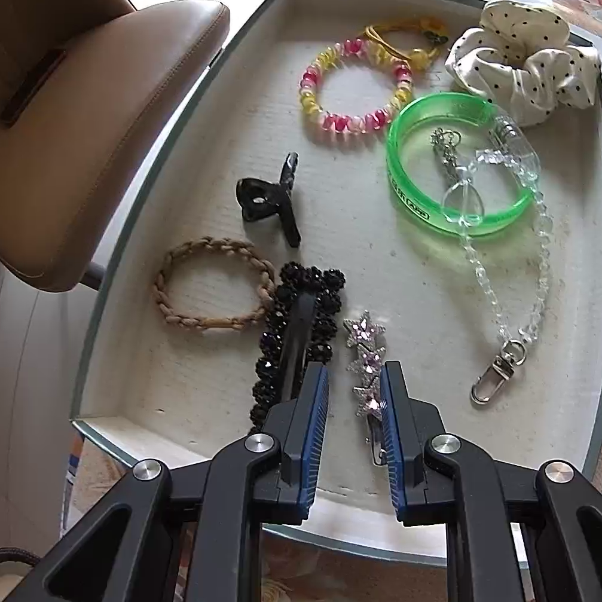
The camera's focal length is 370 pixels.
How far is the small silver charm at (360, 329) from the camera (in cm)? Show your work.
True size: about 1.6 cm
Edges: (347, 329), (384, 329)
Size in pixels = 384 - 347 = 37 px
Distance from the camera = focal length * true size / size in pixels = 370 * 1.6 / 37 = 16.0 cm
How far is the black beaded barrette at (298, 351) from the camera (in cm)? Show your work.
True size: about 3.0 cm
Edges: (260, 345), (331, 357)
Size in pixels = sqrt((331 - 260)^2 + (357 - 345)^2) = 72 px
Distance from the camera = focal length * true size / size in pixels = 370 * 3.0 / 72 = 15.4 cm
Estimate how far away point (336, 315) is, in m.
0.16
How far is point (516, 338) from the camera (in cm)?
15.4
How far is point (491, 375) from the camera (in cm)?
14.9
